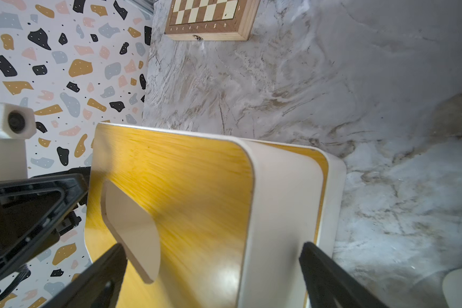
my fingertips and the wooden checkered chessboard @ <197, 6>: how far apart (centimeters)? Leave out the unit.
40.0

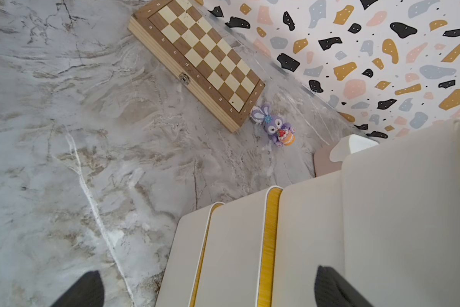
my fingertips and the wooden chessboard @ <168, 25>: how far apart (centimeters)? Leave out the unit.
40.1

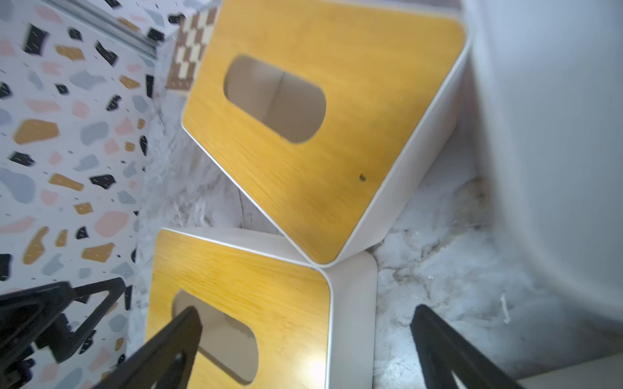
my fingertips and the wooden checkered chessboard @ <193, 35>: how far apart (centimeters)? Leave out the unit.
43.7

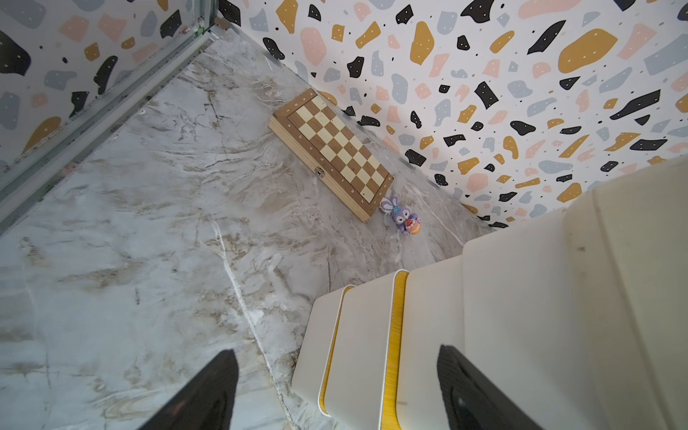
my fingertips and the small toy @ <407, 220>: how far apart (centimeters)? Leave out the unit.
42.1

